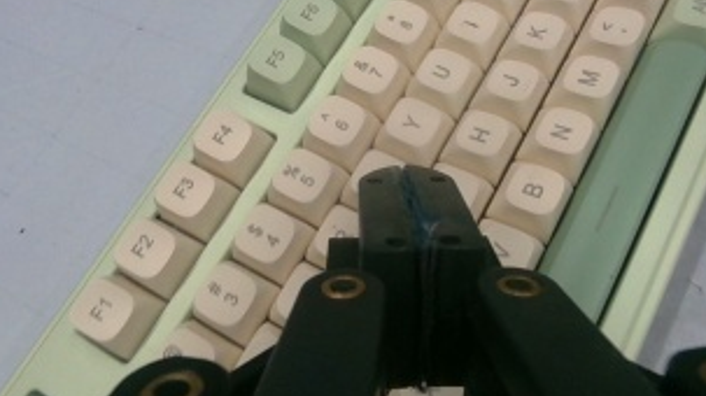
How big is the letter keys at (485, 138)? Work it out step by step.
Actual size ~ 1.7 cm
Opposite edges: (469, 172), (496, 117)
Size in the image = sqrt((496 - 469)**2 + (172 - 117)**2) = 61 px
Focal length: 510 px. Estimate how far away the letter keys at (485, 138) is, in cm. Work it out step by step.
Depth = focal length * actual size / size in the image = 510 * 1.7 / 61 = 14.2 cm
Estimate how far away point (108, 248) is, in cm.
14.7
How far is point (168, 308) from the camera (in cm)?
13.7
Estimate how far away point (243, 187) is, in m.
0.148
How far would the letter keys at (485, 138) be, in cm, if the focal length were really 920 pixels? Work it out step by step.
Depth = focal length * actual size / size in the image = 920 * 1.7 / 61 = 25.6 cm
